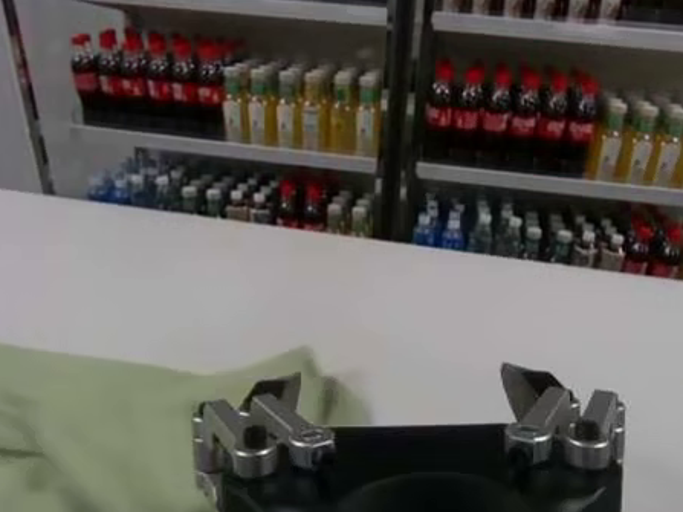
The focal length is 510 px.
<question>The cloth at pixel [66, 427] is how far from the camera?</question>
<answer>35.3cm</answer>
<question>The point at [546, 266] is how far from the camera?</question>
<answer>60.1cm</answer>
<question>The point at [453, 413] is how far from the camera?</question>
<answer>37.0cm</answer>
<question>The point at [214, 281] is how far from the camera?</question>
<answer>54.0cm</answer>
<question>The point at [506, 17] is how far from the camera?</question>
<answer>115.9cm</answer>
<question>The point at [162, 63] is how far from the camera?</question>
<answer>139.8cm</answer>
